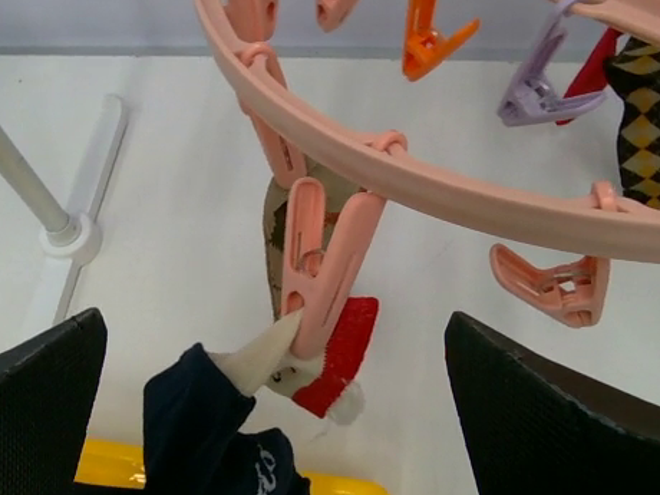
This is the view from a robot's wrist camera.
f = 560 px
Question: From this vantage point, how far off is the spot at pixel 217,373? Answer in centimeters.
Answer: 18.9 centimeters.

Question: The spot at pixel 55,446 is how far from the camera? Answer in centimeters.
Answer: 11.2 centimeters.

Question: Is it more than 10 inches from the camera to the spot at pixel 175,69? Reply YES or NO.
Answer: YES.

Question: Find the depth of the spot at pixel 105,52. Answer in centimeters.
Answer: 72.8 centimeters.

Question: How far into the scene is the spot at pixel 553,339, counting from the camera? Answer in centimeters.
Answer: 48.9 centimeters.

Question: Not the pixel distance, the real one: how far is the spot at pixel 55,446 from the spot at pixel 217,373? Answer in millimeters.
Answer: 79 millimeters.

